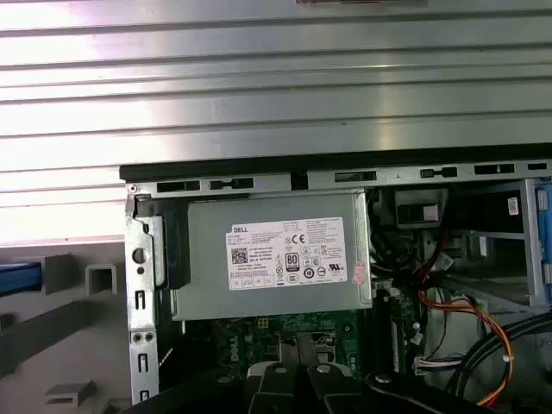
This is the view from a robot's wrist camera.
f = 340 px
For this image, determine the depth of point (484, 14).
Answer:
approximately 39.6 cm
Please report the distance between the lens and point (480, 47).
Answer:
approximately 39.6 cm
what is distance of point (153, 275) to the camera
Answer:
approximately 20.6 cm
